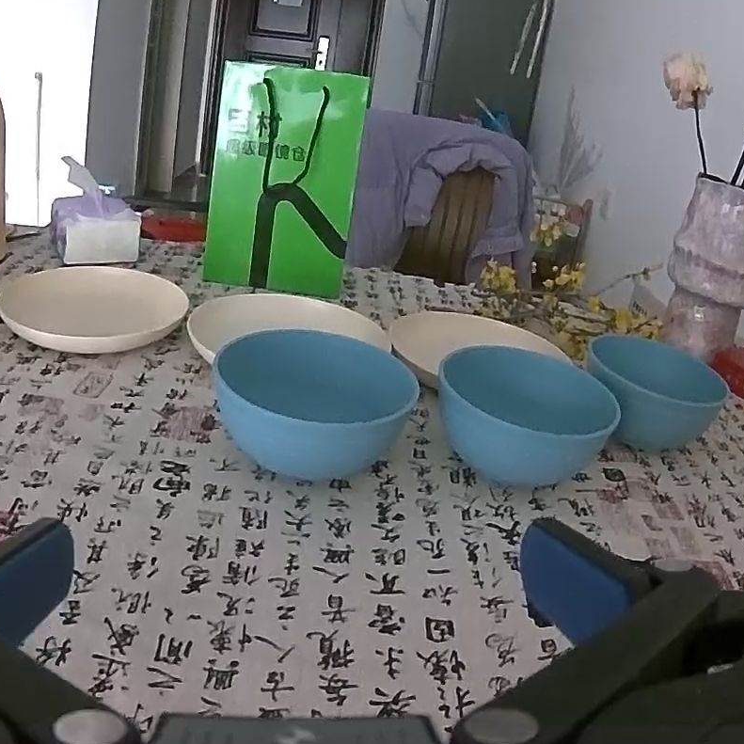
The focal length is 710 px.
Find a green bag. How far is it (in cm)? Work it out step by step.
Location: (287, 125)
Edges: (212, 170), (354, 187)
Size in the image = √((354 - 212)² + (187 - 170)²) = 143 px
Actual size ≈ 17.8 cm
Depth = focal length · actual size / size in the image = 710 · 17.8 / 143 = 88.4 cm
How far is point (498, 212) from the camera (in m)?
1.49
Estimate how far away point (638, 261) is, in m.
1.90
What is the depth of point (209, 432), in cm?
57.5
